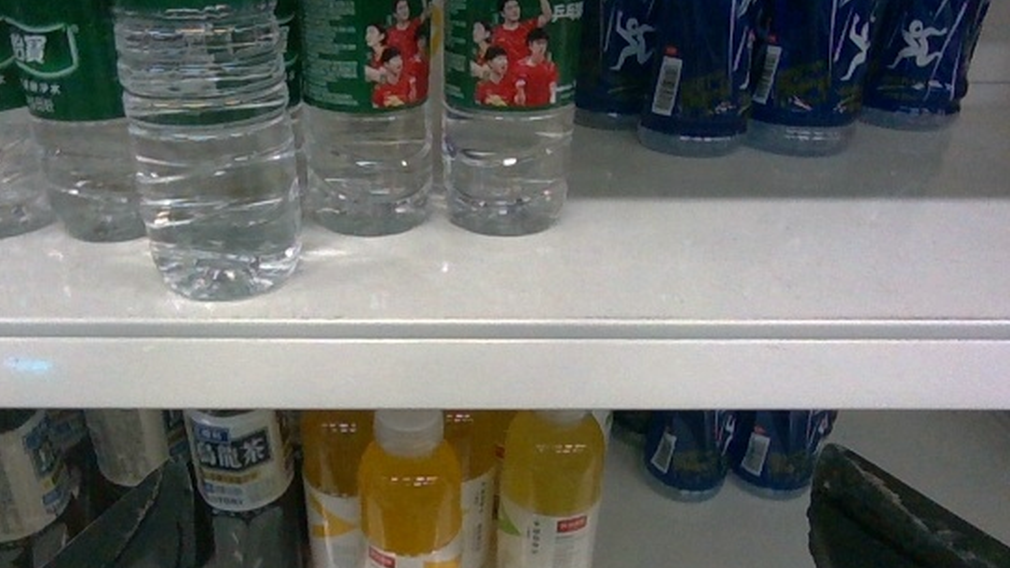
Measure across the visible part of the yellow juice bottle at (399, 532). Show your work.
True span: about 5.9 cm
Endpoints: (364, 532), (461, 532)
Apparent span = 461 - 364 = 97 px
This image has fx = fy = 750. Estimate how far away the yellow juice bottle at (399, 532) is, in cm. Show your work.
Depth = focal length * true span / apparent span = 750 * 5.9 / 97 = 45.6 cm
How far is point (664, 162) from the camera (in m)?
0.469
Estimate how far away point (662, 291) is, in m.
0.319
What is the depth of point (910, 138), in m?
0.515
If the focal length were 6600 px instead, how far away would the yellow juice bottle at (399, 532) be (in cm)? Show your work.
Depth = focal length * true span / apparent span = 6600 * 5.9 / 97 = 401.4 cm
